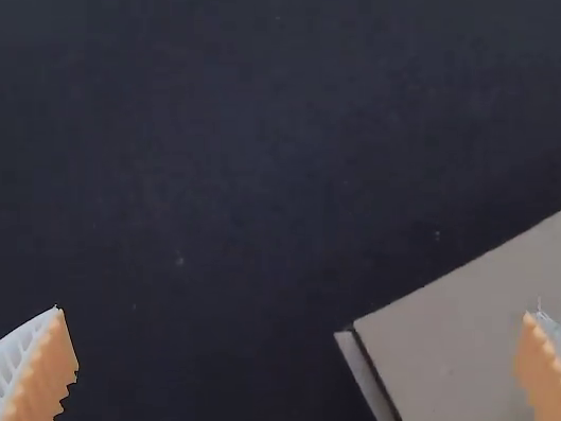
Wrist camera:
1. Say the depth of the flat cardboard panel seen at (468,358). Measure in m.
0.172 m.
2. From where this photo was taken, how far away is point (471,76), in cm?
31.1 cm.
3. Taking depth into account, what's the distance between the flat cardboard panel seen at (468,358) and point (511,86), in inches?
7.5 in.
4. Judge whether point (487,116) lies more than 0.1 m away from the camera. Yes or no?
Yes.
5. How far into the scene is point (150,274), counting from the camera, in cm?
30.6 cm.
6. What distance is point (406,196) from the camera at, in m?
0.294 m.
